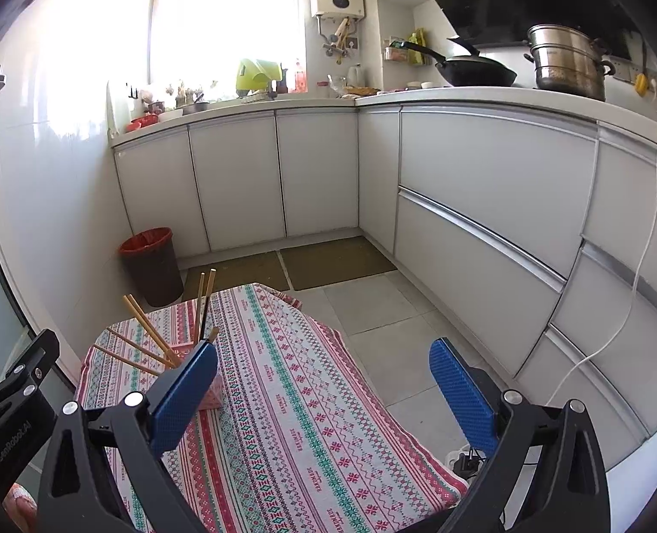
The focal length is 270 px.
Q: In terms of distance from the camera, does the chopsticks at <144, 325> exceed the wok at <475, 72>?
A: Nope
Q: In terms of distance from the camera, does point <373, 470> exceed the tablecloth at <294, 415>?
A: Nope
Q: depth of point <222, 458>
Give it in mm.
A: Approximately 292 millimeters
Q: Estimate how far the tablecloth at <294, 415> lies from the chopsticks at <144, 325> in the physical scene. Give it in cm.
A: Approximately 27.7 centimeters
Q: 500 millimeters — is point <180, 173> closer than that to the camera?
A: Nope
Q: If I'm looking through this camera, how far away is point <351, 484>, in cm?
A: Approximately 26.5 centimeters
